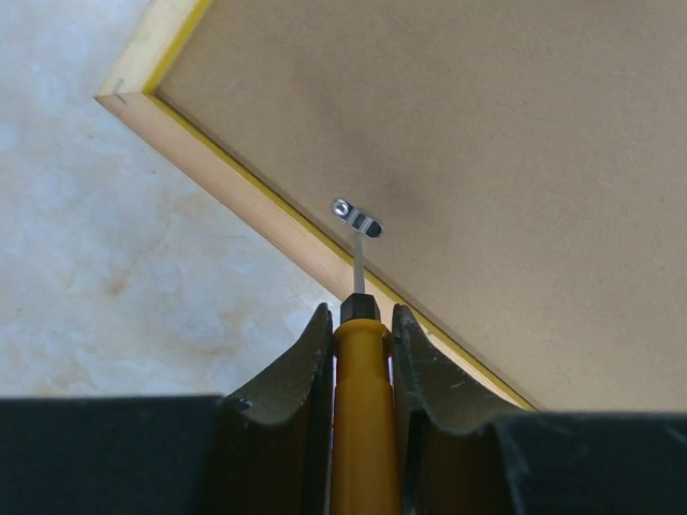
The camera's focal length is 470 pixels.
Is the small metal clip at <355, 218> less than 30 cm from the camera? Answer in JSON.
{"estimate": true}
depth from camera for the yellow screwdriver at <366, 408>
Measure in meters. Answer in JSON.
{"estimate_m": 0.097}
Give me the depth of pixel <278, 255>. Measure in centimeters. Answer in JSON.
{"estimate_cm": 21.5}
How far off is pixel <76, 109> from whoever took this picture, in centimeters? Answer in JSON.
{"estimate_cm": 21.2}
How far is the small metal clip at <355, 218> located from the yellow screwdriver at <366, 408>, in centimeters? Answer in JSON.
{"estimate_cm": 11.1}
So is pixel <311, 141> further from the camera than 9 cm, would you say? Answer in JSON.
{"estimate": true}
